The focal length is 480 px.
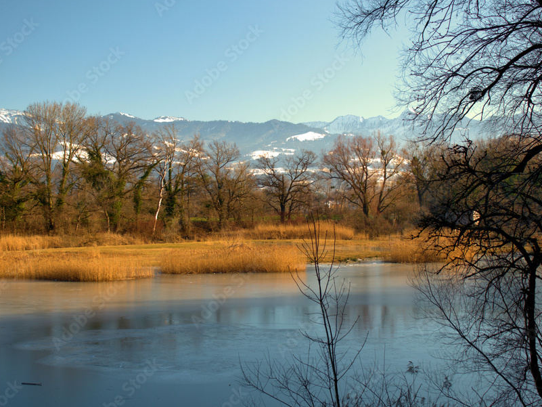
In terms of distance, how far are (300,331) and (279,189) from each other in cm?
3338

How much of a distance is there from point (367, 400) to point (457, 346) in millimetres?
2688

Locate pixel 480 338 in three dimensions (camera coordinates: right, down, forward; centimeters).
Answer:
(285, 183, 658)

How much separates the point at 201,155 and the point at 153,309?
1118 inches

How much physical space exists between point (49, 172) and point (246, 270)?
64.5ft

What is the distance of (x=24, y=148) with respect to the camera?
3108 cm

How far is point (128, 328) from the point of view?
898cm

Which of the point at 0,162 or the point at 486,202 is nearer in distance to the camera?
the point at 486,202

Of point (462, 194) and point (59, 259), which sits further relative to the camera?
point (59, 259)

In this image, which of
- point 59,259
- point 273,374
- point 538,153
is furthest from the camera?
point 59,259

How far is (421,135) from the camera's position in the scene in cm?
506

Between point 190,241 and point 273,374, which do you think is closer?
point 273,374

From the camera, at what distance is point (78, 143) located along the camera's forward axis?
3220cm

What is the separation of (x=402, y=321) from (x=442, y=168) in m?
4.73

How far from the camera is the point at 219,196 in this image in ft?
127

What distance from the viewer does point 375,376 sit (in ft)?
19.8

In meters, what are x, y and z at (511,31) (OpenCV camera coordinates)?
(2.26, -1.62, 4.54)

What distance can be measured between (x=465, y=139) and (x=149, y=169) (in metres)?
32.6

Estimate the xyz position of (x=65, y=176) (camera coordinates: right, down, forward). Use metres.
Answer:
(-13.78, -1.81, 31.89)

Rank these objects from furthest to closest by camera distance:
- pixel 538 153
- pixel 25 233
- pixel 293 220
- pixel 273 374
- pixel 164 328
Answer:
pixel 293 220
pixel 25 233
pixel 164 328
pixel 273 374
pixel 538 153

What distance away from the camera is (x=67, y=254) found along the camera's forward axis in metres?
19.8

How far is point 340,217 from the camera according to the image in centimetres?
3839

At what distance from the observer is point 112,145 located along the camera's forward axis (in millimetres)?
34384
